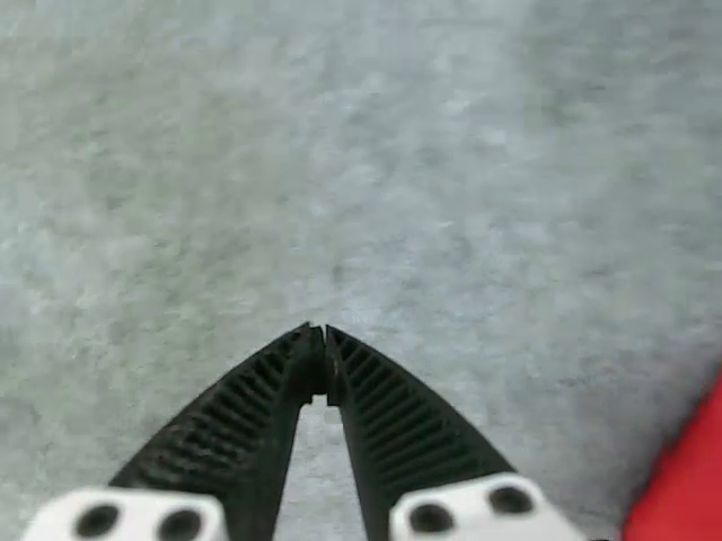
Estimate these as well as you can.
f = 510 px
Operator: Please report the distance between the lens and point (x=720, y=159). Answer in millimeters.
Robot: 222 millimeters.
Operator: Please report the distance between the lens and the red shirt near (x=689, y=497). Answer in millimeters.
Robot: 226 millimeters.
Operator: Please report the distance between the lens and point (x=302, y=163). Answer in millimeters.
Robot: 240 millimeters.
